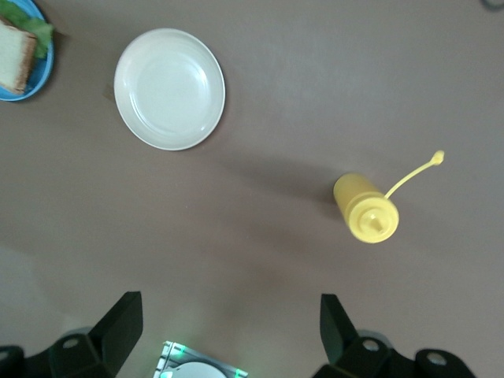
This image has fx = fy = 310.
To center the gripper on the yellow bottle, go left or right?
=> right
Would you say the thin yellow strap is left or right of the gripper?
=> right
How far in front of the end effector tip, along its axis, is the thin yellow strap (m)?
=> 0.183
Does the TCP fall short of the yellow bottle after 0.3m along its heading? Write 1 for yes and 0 for no.
=> 0
